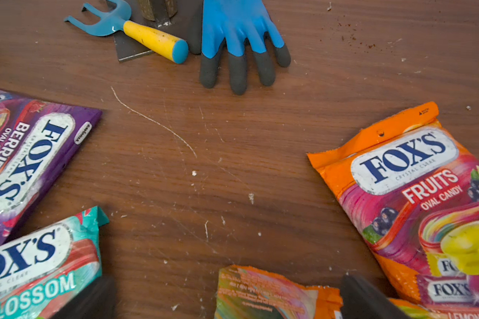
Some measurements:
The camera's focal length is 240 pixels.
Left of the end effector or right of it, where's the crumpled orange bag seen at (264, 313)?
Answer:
Pretty sure it's right.
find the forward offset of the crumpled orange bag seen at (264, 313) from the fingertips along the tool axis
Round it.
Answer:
About 4cm, forward only.
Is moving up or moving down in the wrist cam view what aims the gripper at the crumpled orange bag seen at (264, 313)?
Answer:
The gripper should go down.
